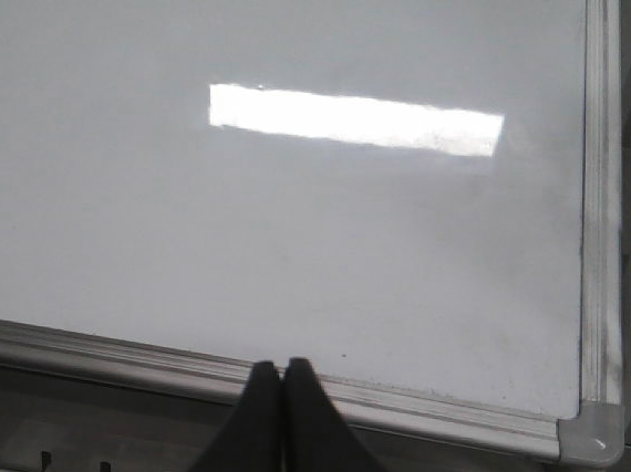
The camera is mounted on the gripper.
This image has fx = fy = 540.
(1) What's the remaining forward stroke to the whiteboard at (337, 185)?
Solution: 19 centimeters.
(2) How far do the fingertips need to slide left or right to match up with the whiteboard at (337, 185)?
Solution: 3 centimeters to the right.
